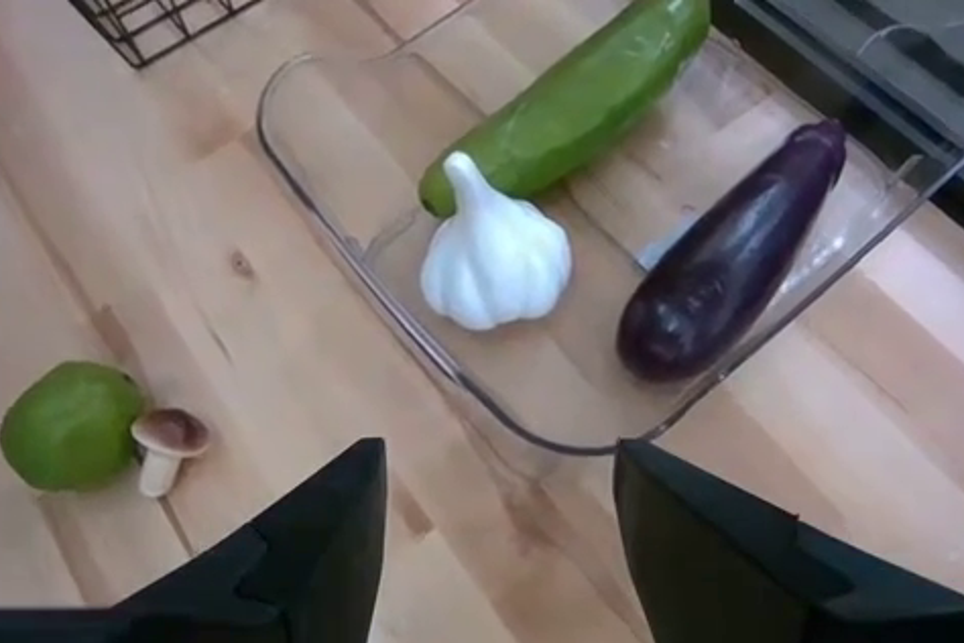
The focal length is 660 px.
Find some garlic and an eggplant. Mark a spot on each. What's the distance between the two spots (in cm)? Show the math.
Garlic: pixel (495, 267), depth ≈ 25.2 cm
Eggplant: pixel (704, 294), depth ≈ 25.2 cm
Difference across the image ≈ 8.1 cm
Depth difference = 25.2 − 25.2 = 0.0 cm
Distance = √(difference across the image² + depth difference²) = √(8.1² + 0.0²) = 8.1 cm
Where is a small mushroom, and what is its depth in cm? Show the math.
Position in the image: (169, 434)
Edges: (140, 469), (190, 413)
Size in pixels = √((190 − 140)² + (469 − 413)²) = 75 px
True size ≈ 3.0 cm
Distance = focal length × true size / size in pixels = 660 × 3.0 / 75 = 26.4 cm
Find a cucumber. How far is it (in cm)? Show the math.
Position in the image: (568, 119)
Edges: (543, 74), (604, 151)
Size in pixels = √((604 − 543)² + (151 − 74)²) = 98 px
True size ≈ 4.3 cm
Distance = focal length × true size / size in pixels = 660 × 4.3 / 98 = 29.0 cm
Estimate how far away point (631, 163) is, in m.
0.319
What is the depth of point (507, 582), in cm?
25.5
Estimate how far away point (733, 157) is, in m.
0.317
